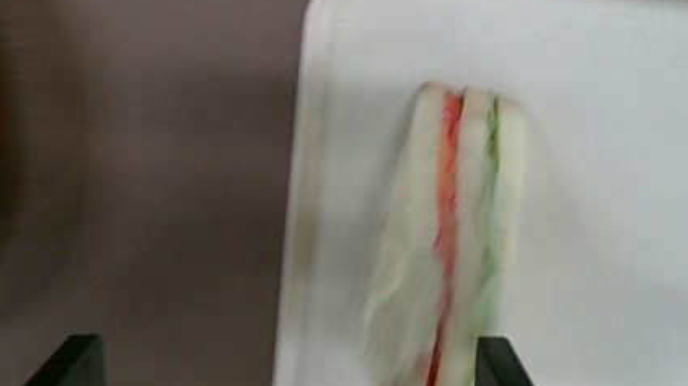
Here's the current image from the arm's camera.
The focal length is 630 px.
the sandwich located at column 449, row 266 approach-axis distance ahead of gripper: 127 mm.
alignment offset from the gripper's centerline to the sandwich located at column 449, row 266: Right 63 mm and down 27 mm.
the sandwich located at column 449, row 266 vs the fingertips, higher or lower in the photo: Higher.
